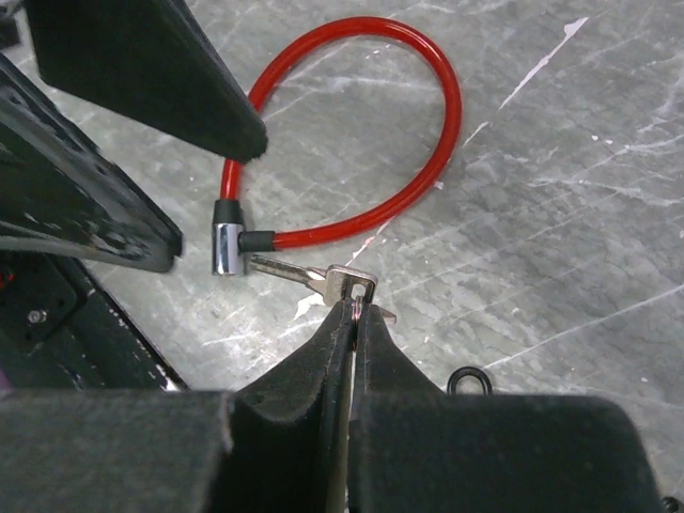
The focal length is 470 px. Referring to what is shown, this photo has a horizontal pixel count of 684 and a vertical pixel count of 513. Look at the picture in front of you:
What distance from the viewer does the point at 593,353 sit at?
31.8 centimetres

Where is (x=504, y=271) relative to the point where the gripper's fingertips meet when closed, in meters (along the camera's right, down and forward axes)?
(0.117, -0.006, 0.189)

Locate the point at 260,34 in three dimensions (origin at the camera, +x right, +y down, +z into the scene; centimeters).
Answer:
(-7.0, -19.3, 40.7)

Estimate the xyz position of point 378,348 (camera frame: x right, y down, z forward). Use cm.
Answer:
(0.8, 2.0, 10.0)

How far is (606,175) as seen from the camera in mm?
331

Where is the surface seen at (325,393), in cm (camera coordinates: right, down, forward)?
(-0.3, 2.3, 7.8)

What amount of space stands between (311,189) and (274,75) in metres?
0.103

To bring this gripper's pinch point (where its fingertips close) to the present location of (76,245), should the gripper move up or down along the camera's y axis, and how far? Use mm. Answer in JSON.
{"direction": "up", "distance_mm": 21}

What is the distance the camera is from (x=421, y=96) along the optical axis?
369mm

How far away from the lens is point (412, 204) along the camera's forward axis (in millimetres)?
360

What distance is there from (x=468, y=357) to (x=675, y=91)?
253mm

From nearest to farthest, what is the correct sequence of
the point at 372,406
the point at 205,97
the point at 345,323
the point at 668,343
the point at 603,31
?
the point at 372,406, the point at 345,323, the point at 205,97, the point at 668,343, the point at 603,31

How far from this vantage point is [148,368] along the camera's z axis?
0.390 meters

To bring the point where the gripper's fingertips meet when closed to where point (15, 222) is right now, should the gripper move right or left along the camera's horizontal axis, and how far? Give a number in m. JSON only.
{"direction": "left", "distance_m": 0.078}

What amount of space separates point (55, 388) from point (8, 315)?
0.076 m

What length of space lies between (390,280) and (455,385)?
9.1 cm

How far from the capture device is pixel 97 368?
1.310ft

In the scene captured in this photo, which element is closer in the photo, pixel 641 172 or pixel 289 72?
pixel 641 172

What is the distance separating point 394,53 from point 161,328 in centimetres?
29.7

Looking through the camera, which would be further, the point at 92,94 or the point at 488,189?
the point at 488,189

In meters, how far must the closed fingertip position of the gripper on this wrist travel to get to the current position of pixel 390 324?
0.207

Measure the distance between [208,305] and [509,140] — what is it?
273mm

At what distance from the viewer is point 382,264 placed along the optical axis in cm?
35.9

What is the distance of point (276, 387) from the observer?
8.0 centimetres

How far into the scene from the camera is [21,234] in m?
0.110

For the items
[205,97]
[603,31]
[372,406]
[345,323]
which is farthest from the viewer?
[603,31]

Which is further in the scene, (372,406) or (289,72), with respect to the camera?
(289,72)
